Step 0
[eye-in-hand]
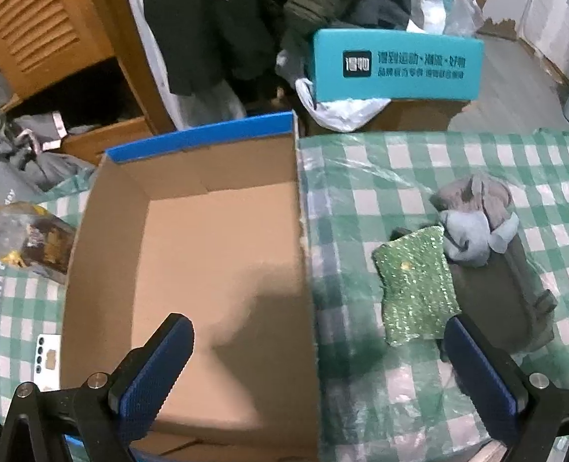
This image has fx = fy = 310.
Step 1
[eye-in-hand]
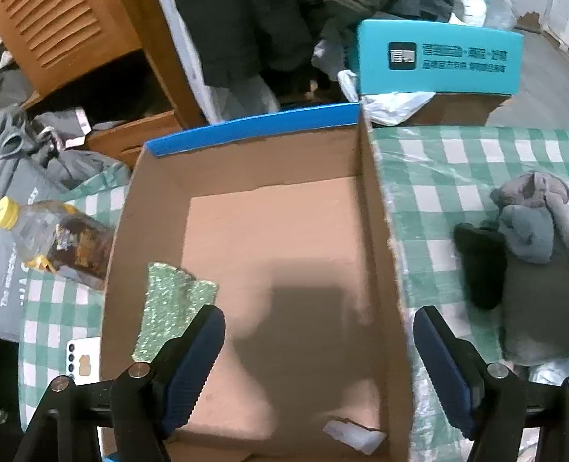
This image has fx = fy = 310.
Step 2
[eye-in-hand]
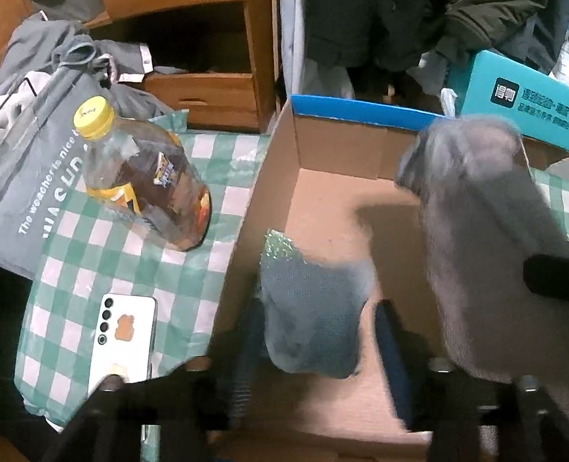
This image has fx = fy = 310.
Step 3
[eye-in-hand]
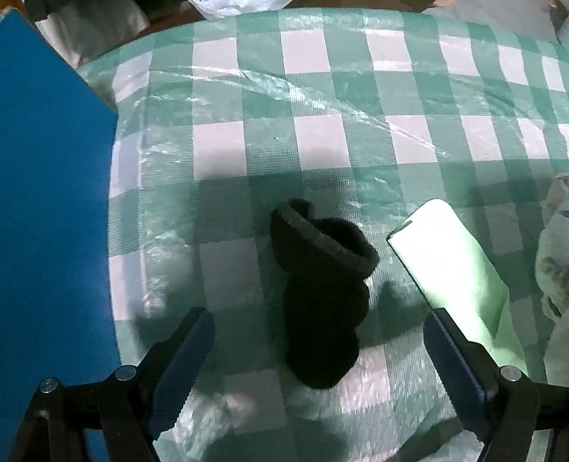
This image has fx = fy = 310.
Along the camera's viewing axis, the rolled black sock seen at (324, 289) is 12.3 cm out.
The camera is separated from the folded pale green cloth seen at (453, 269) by 16.1 cm.
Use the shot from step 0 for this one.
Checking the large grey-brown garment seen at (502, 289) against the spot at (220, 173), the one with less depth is the large grey-brown garment seen at (502, 289).
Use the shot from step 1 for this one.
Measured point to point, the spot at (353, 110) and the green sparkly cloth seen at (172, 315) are 25.4 cm apart.
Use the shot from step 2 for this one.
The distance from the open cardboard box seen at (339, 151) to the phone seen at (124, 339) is 30.9 cm.
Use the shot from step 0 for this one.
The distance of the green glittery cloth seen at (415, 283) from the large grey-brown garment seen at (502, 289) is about 8.6 cm.
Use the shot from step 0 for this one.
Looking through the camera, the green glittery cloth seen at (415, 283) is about 26.3 cm away.
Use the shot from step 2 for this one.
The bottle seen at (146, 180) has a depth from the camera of 21.3 cm.
